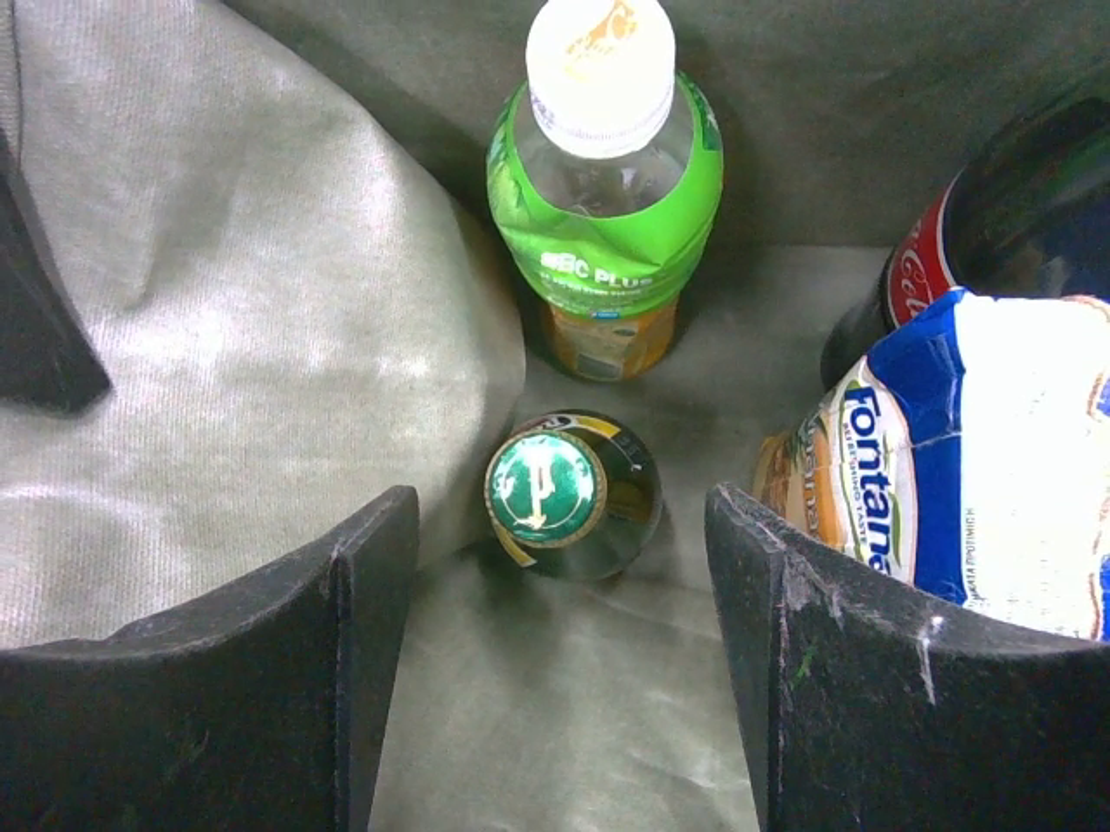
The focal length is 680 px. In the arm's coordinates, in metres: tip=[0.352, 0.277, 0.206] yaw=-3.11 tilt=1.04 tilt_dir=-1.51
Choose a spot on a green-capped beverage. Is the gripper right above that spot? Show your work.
Green-capped beverage: pixel (564, 491)
Going straight down, the gripper lands at: (562, 498)
Offset right in the image ≈ 0.000 m
Offset up in the image ≈ 0.001 m
Image right, in the arm's axes = (cos(yaw), sin(yaw)) = (cos(-3.11), sin(-3.11)) = (-1.000, -0.032)
Image up, in the arm's axes = (-sin(yaw), cos(yaw)) = (0.032, -1.000)
Move = offset right × image right + offset up × image up = 0.000 × (-1.000, -0.032) + 0.001 × (0.032, -1.000) = (0.000, -0.001) m
Target = tip + move = (0.352, 0.277) + (0.000, -0.001) = (0.352, 0.276) m
Length of the move = √(0.000² + (-0.001)²) = 0.001 m
Lined up (within 0.02 m)? 0.001 < 0.02, so yes
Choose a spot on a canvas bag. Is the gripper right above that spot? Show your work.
Canvas bag: pixel (208, 347)
Going straight down, the gripper lands at: (562, 498)
Offset right in the image ≈ -0.084 m
Offset up in the image ≈ 0.035 m
Image right, in the arm's axes = (cos(yaw), sin(yaw)) = (cos(-3.11), sin(-3.11)) = (-1.000, -0.032)
Image up, in the arm's axes = (-sin(yaw), cos(yaw)) = (0.032, -1.000)
Move = offset right × image right + offset up × image up = -0.084 × (-1.000, -0.032) + 0.035 × (0.032, -1.000) = (0.085, -0.032) m
Target = tip + move = (0.352, 0.277) + (0.085, -0.032) = (0.437, 0.245) m
Length of the move = √(0.085² + (-0.032)²) = 0.091 m
Lined up (within 0.02 m)? 0.091 ≥ 0.02, so no
